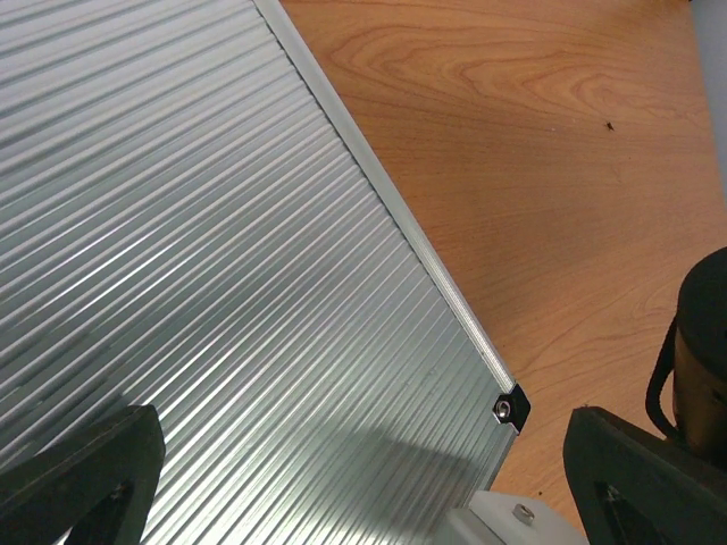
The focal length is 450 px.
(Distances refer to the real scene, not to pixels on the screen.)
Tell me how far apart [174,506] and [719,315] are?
0.15 meters

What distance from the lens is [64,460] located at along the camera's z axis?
6.7 centimetres

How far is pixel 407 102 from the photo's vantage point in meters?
0.24

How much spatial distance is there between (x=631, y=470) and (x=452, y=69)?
24.8cm

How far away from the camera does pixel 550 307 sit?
0.991ft

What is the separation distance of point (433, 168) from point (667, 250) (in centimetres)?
33.3

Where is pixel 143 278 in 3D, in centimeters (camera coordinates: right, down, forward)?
(-4.8, 0.1, 9.9)

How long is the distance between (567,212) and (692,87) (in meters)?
0.38

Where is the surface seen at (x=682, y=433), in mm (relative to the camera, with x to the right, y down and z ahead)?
(114, 56, 155)

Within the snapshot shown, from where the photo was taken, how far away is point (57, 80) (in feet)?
0.30

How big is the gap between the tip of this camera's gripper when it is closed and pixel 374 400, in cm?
3.4

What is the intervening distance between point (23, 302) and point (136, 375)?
0.03 m

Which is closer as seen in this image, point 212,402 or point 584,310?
point 212,402

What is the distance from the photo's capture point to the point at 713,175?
22.02 inches

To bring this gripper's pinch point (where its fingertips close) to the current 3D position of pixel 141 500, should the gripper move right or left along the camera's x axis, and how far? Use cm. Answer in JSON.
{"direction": "left", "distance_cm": 4.4}

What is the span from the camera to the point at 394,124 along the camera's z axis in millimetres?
232

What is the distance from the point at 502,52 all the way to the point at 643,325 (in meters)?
0.27

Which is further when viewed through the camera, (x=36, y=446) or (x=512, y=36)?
(x=512, y=36)

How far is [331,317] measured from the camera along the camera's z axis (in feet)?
0.41

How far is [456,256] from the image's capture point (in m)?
0.25

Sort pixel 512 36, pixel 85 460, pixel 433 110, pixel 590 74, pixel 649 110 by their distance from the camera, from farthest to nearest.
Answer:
pixel 649 110, pixel 590 74, pixel 512 36, pixel 433 110, pixel 85 460

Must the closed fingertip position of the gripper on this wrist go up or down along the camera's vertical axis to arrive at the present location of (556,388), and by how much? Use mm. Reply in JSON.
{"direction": "down", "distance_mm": 42}

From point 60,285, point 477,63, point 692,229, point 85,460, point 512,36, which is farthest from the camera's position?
point 692,229

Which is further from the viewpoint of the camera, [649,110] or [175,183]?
[649,110]

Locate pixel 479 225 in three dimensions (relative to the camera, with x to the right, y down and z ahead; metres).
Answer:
(0.072, -0.030, 0.265)

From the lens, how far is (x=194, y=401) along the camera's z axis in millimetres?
103

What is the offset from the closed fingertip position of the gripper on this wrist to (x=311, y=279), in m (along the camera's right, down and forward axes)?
(-0.014, -0.033, 0.029)
